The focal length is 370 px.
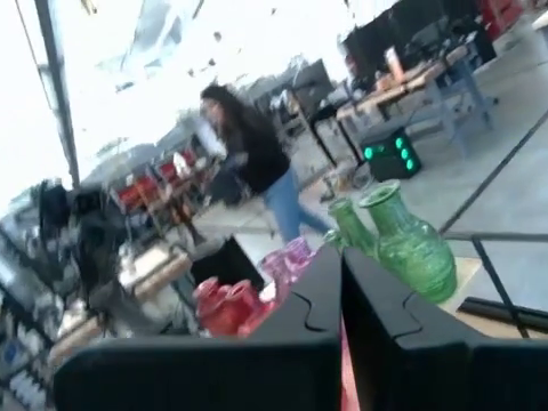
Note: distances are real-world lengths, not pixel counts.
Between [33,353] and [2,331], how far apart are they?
1.060 feet

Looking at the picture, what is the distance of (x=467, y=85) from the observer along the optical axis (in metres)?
3.404

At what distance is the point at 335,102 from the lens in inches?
159.35

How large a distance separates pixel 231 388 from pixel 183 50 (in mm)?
5167

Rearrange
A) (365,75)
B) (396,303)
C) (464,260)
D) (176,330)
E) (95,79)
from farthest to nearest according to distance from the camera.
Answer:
1. (95,79)
2. (365,75)
3. (176,330)
4. (464,260)
5. (396,303)

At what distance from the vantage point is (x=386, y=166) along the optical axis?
3669 mm

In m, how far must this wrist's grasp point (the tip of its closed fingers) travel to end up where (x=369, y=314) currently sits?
0.037

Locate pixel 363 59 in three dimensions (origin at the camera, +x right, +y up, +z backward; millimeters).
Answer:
(969, 1567, -3905)

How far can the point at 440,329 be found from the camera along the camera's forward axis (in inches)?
2.34

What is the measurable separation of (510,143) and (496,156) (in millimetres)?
224

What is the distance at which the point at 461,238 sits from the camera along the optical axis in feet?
7.301

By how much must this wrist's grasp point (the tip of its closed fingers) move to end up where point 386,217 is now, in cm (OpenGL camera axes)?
(9.8, 0.5, -26.6)

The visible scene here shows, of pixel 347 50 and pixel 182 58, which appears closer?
pixel 347 50

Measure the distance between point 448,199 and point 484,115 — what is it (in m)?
1.349

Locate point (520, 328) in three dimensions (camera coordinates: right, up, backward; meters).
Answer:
(0.317, -0.158, -0.453)

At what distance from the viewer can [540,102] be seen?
335.7 centimetres

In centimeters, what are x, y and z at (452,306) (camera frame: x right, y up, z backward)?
(18.6, -10.5, -37.3)

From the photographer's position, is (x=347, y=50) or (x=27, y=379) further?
(x=347, y=50)

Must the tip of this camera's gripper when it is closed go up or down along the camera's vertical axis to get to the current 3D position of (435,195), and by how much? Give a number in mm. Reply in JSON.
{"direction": "up", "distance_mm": 97}

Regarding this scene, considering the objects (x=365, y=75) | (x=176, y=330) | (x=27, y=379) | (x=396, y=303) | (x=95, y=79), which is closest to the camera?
(x=396, y=303)

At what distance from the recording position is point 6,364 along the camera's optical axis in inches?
78.58

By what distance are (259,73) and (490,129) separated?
110.85 inches

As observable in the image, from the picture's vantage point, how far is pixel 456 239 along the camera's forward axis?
224.4 cm

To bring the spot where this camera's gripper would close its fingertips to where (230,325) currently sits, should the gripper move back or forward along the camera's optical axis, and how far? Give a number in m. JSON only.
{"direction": "forward", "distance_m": 0.284}

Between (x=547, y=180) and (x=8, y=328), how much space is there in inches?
130.15

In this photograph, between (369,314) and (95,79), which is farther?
(95,79)

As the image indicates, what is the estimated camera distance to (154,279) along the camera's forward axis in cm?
199.1
